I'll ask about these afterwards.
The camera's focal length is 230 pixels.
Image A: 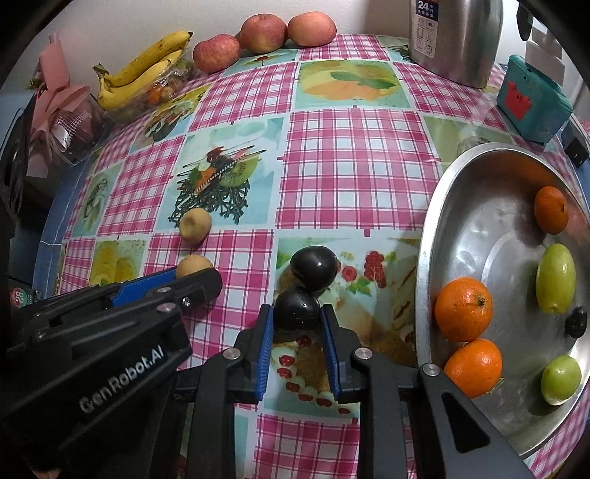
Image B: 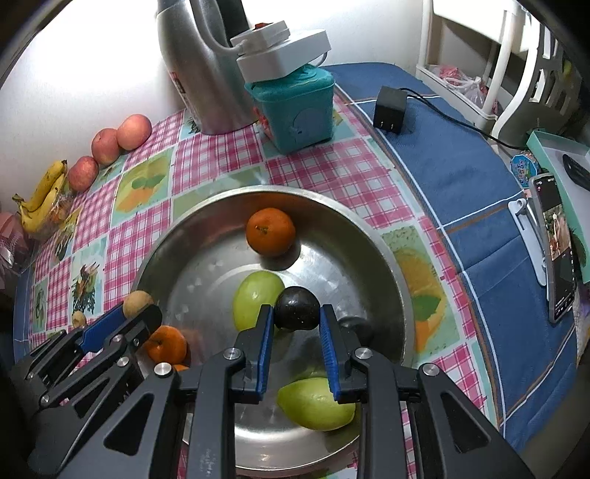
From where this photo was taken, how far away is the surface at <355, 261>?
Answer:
6.7 in
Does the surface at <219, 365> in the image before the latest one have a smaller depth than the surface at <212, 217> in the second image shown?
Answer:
yes
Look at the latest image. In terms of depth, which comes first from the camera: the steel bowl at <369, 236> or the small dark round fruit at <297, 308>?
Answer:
the small dark round fruit
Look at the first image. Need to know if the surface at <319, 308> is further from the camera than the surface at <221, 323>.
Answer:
no
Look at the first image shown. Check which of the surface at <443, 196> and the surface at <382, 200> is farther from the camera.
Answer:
the surface at <382, 200>
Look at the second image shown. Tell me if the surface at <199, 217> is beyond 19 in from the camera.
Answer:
no
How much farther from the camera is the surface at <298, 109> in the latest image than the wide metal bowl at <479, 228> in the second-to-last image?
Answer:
2.7 in
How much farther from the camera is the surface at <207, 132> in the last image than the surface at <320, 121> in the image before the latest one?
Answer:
4.1 in
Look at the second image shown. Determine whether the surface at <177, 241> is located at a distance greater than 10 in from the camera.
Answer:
no
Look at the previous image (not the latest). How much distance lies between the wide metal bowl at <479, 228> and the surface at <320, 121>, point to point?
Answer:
6.2 in
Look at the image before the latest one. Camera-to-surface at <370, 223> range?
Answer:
5.5 in
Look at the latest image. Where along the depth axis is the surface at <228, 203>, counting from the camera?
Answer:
7.5 in
